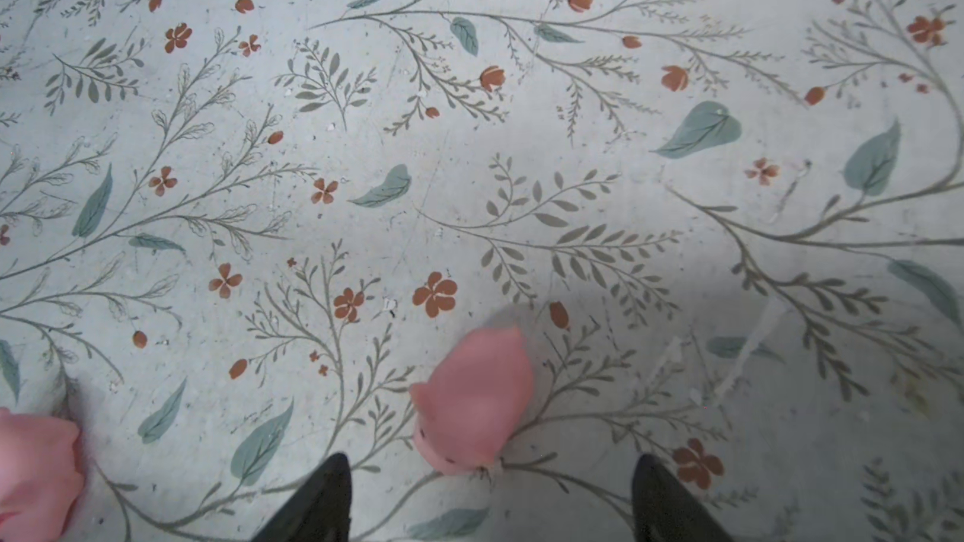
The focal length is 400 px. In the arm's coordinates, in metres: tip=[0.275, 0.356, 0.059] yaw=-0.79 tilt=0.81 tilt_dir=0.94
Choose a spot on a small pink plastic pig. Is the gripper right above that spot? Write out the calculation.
Small pink plastic pig: pixel (471, 403)
Where the gripper would land: (503, 455)
Error right in the image ≈ -0.009 m
Error up in the image ≈ 0.014 m
Image right, in the arm's axes = (cos(yaw), sin(yaw)) = (cos(-0.79), sin(-0.79)) = (0.704, -0.710)
Image up, in the arm's axes = (-sin(yaw), cos(yaw)) = (0.710, 0.704)
Move = error right * image right + error up * image up = -0.009 * (0.704, -0.710) + 0.014 * (0.710, 0.704) = (0.004, 0.016) m
Target = tip + move = (0.275, 0.356) + (0.004, 0.016) = (0.279, 0.372) m
Distance to move = sqrt(0.004^2 + 0.016^2) = 0.016 m
Lined up (within 0.02 m)? 0.016 < 0.02, so yes
